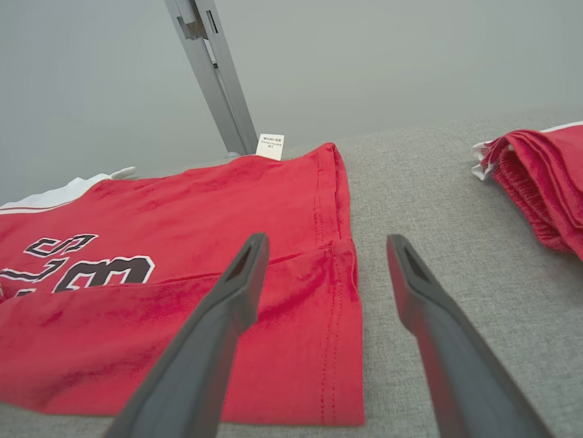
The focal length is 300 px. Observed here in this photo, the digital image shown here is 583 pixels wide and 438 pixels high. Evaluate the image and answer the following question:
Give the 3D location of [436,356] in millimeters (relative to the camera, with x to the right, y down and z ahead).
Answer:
(33, 31, 65)

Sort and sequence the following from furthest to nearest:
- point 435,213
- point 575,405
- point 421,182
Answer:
1. point 421,182
2. point 435,213
3. point 575,405

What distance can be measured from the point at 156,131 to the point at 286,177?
49.1cm

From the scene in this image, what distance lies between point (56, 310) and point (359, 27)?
1.895 feet

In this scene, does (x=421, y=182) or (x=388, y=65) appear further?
(x=388, y=65)

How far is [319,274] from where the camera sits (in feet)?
0.583

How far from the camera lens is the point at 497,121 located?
31.2 centimetres

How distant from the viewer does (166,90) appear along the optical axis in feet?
1.993

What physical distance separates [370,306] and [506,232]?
0.106m

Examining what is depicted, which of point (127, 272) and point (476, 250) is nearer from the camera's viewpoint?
point (476, 250)

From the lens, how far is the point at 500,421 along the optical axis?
50mm

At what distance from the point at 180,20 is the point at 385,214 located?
0.534 meters

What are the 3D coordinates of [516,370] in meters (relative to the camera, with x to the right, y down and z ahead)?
(0.104, 0.070, 0.127)

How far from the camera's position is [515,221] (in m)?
0.189

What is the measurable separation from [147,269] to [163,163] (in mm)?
538

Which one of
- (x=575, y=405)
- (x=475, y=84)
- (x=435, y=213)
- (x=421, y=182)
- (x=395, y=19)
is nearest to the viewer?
(x=575, y=405)

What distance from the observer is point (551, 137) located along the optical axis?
6.44 inches

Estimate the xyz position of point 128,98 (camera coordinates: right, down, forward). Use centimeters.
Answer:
(-32.4, -24.0, 62.1)

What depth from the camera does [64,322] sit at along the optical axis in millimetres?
195

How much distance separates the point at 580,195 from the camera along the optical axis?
14.3cm

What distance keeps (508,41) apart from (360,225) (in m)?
0.567

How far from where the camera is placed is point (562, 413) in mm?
112

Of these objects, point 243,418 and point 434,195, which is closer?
point 243,418
